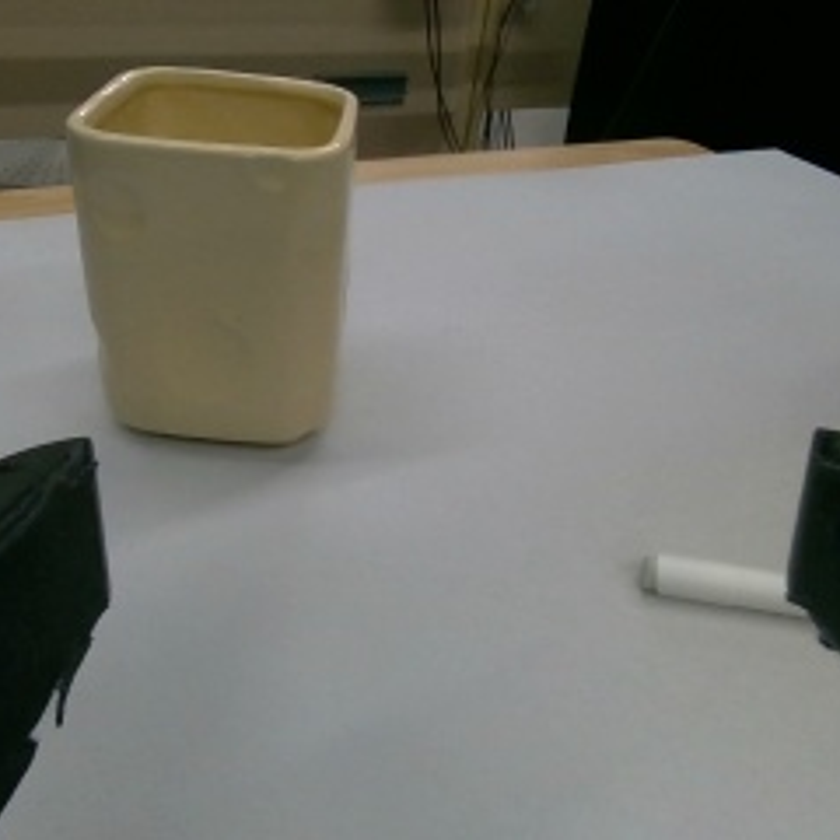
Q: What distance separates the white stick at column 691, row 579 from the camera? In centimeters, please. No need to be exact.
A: 24
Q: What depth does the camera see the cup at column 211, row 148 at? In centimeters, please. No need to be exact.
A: 21
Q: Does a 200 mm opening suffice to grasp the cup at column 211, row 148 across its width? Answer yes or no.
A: yes
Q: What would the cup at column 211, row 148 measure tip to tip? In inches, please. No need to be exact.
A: 5
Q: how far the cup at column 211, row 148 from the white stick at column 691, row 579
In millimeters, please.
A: 193
